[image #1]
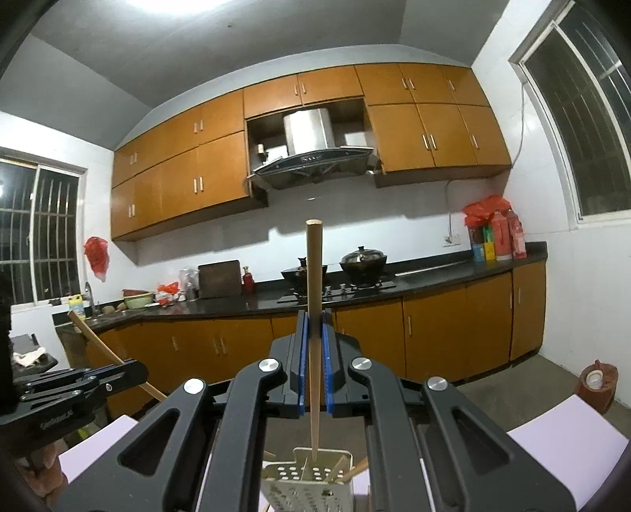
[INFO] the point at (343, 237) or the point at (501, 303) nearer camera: The point at (501, 303).
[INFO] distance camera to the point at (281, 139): 1.97 m.
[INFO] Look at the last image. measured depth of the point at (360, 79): 1.51 m.
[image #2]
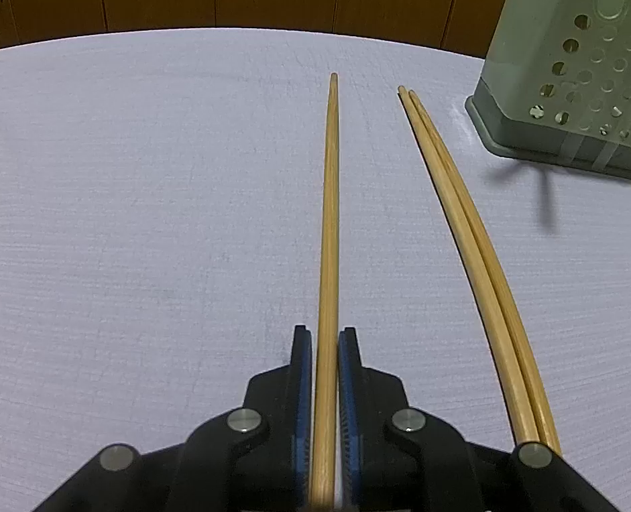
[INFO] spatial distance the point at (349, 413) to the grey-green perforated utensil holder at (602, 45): 0.21 m.
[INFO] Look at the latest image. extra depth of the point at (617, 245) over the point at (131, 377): 0.06 m.
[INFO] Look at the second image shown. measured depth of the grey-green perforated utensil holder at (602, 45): 0.15 m.
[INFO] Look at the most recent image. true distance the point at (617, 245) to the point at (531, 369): 0.11 m.
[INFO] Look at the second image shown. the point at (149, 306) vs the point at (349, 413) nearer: The point at (349, 413).
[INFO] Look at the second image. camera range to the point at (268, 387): 0.09 m.
